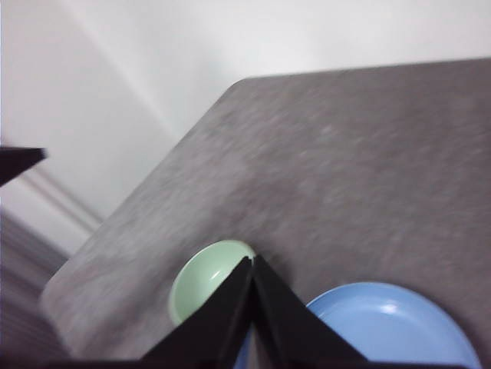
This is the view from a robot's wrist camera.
Please say if the blue plate at (x=393, y=324) is on the left or right of the tool.
right
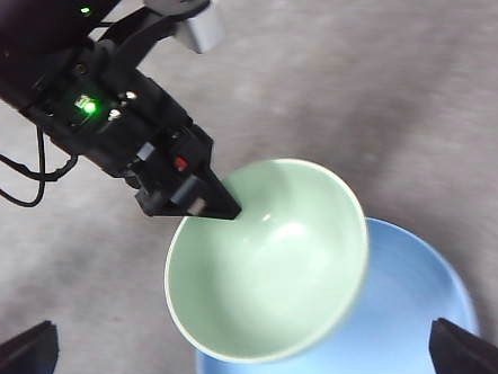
Please say if the green bowl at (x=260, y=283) is on the left or right of the tool.
right
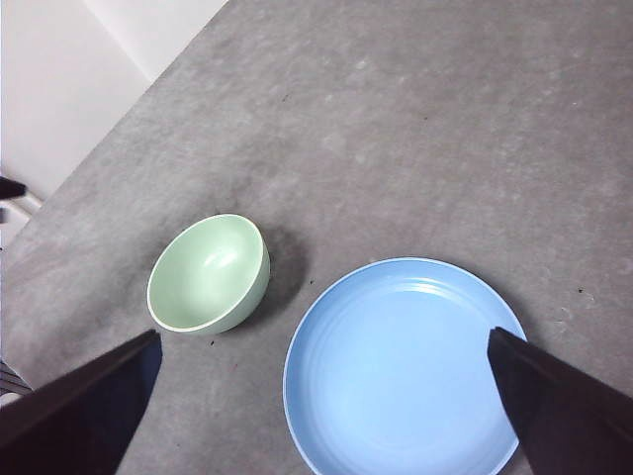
Please say if the blue plate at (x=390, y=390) is on the left or right of the tool.
right
